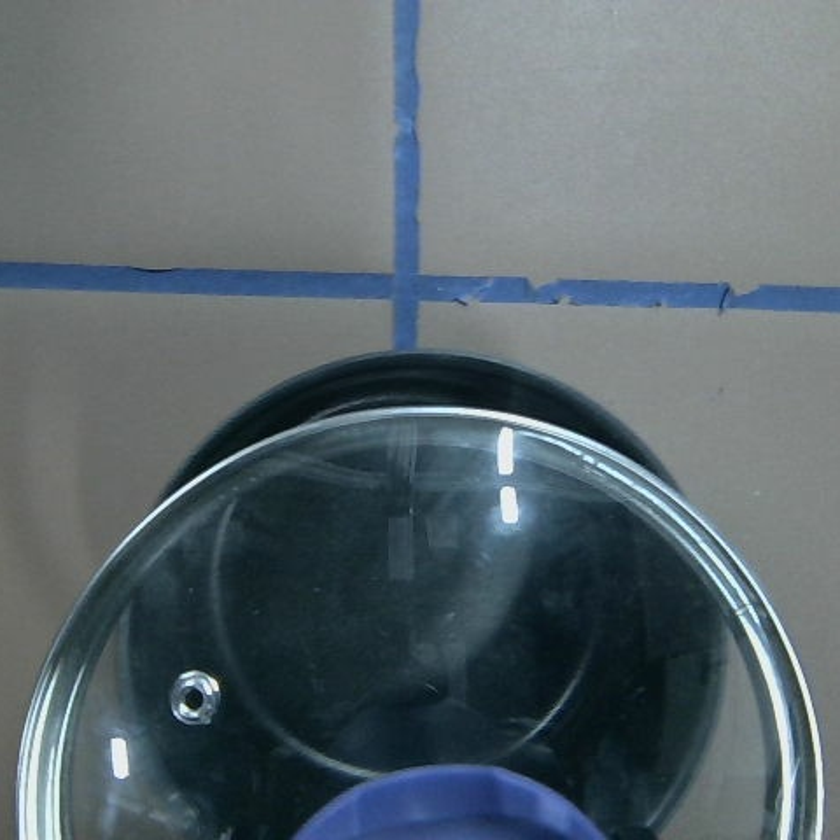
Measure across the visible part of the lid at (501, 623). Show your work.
Actual size ≈ 17.9 cm
Endpoints: (67, 623), (777, 623)
Size in pixels = 777 − 67 = 710 px
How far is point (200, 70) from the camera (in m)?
0.310
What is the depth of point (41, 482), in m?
0.313
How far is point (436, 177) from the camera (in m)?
0.314
